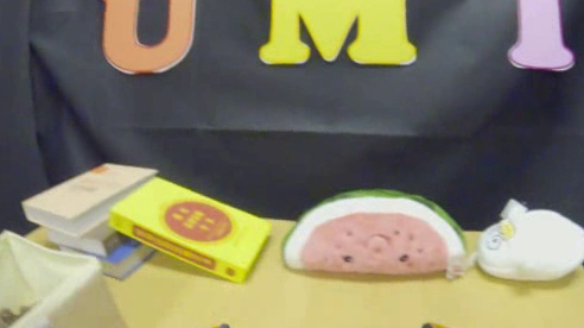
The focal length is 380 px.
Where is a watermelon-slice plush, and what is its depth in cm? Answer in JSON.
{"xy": [374, 229], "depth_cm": 59.3}
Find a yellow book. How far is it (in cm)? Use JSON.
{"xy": [200, 229], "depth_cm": 62.4}
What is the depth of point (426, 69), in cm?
82.5
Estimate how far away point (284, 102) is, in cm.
88.3
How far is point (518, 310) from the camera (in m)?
0.498
